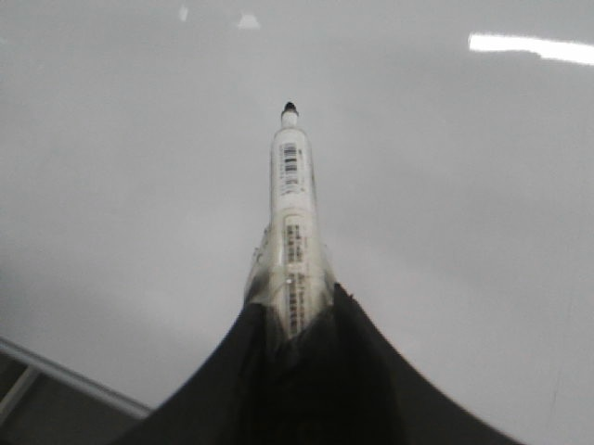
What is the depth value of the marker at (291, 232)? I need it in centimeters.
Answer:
About 13.0 centimeters.
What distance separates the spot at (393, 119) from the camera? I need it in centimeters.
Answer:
Approximately 31.6 centimeters.
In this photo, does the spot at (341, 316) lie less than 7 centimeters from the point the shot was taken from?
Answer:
no
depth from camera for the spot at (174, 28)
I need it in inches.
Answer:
Around 13.7 inches.
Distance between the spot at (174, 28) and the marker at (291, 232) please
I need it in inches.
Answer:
roughly 11.0 inches
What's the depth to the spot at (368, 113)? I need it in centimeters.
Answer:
Roughly 32.1 centimeters.
